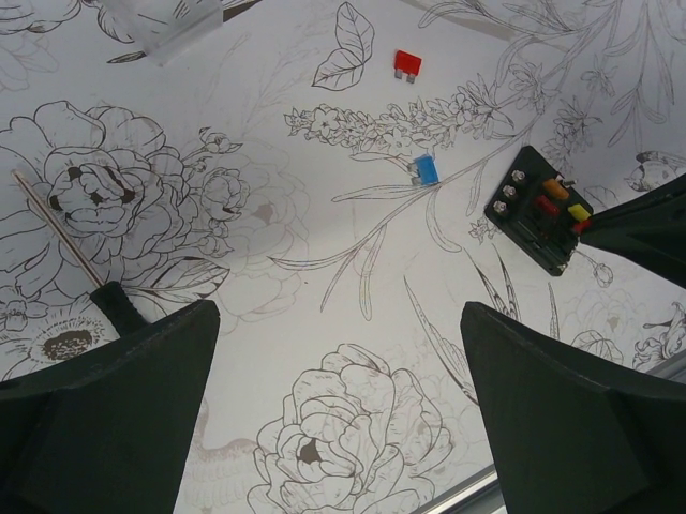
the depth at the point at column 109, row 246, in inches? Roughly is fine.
9 in from the camera.
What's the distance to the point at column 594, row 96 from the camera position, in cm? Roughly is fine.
I'd estimate 36 cm.
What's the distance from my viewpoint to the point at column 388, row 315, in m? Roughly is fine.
Roughly 0.29 m.
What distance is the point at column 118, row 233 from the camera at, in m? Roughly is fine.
Roughly 0.23 m.
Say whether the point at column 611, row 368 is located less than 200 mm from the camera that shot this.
yes
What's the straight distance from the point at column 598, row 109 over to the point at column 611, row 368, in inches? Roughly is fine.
Just about 14 in.
